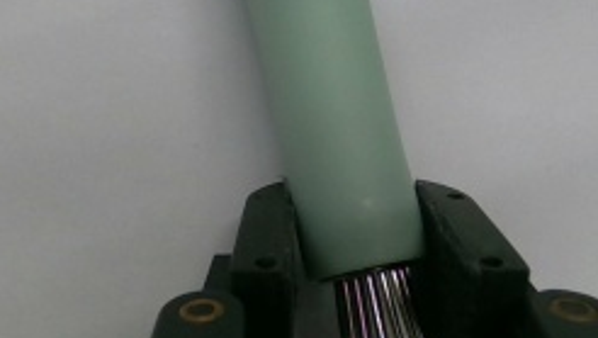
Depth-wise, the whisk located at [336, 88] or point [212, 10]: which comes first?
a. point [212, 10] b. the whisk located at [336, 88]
b. the whisk located at [336, 88]
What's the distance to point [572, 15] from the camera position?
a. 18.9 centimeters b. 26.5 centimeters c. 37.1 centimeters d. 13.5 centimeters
d. 13.5 centimeters
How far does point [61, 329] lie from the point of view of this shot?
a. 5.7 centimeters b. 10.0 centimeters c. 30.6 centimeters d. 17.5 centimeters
b. 10.0 centimeters
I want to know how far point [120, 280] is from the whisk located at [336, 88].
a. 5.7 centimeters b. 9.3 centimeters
a. 5.7 centimeters
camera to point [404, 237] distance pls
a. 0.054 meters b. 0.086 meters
b. 0.086 meters
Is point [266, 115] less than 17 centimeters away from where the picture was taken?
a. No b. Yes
b. Yes
